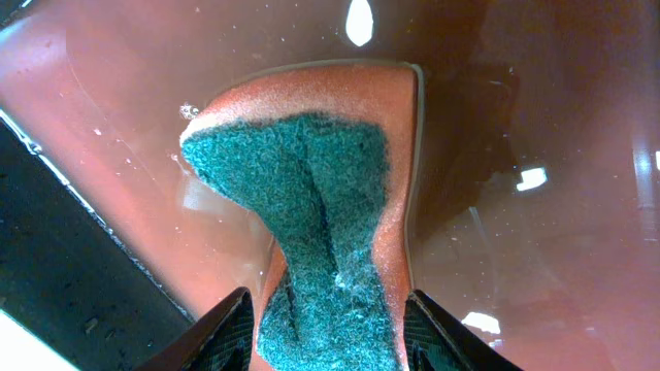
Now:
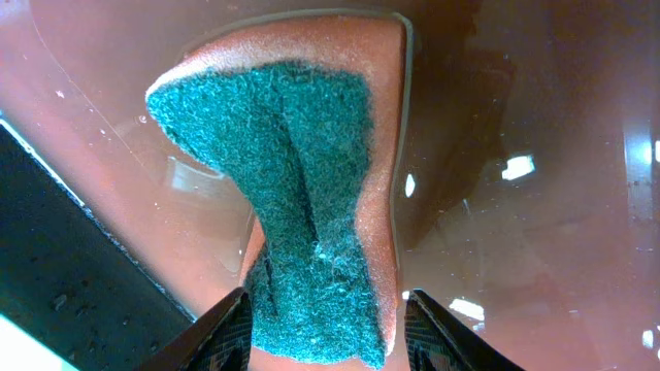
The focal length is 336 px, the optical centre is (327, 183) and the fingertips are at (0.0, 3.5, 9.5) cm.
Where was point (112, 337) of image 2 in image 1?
[138, 359]
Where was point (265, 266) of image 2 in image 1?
[286, 293]
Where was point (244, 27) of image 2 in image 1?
[268, 74]
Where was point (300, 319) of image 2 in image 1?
[321, 345]
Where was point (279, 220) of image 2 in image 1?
[303, 254]
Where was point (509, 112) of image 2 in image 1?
[520, 124]
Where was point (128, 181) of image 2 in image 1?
[153, 209]
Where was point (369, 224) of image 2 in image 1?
[385, 253]
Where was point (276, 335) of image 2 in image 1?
[297, 359]
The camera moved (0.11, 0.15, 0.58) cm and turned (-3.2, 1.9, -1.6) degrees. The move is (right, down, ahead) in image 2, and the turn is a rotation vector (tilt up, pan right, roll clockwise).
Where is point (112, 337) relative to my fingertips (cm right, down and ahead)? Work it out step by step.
Match in image 1: (138, 359)
Lens distortion: small
Corrected for the turn = (138, 359) rotated by (3.2, -1.9, 1.6) degrees = (124, 333)
Parallax in x = 124 − 112 = 12 px
Pixels from centre = 124 − 327 = -203 px
Depth = (focal length × move right − pixels from centre × move ahead) / parallax = (336 × 0.11 − (-203) × 0.58) / 12 = (36.96 − (-117.74)) / 12 = 154.7 / 12 = 12.9 cm
Right of the camera = (x − centre x) × depth / focal length = (112 − 327) × 12.9 / 336 = -8.3 cm
Down from the camera = (y − centre y) × depth / focal length = (337 − 183) × 12.9 / 336 = 5.9 cm
Offset = (right, down, depth) − fingertips = (-8.3, 5.9, 12.9) − (0.0, 3.5, 9.5) = (-8.3, 2.4, 3.4) cm
Would closing now pinch that exact spot? no
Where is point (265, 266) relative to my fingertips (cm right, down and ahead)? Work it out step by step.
Match in image 1: (286, 293)
Lens distortion: small
Corrected for the turn = (286, 293) rotated by (3.2, -1.9, 1.6) degrees = (273, 272)
Parallax in x = 273 − 265 = 8 px, too small to triangulate
Depth ≈ 9.0 cm
Right of the camera = (x − centre x) × depth / focal length = (265 − 327) × 9.0 / 336 = -1.7 cm
Down from the camera = (y − centre y) × depth / focal length = (266 − 183) × 9.0 / 336 = 2.2 cm
Offset = (right, down, depth) − fingertips = (-1.7, 2.2, 9.0) − (0.0, 3.5, 9.5) = (-1.7, -1.3, -0.5) cm
Would closing now pinch that exact spot? maybe
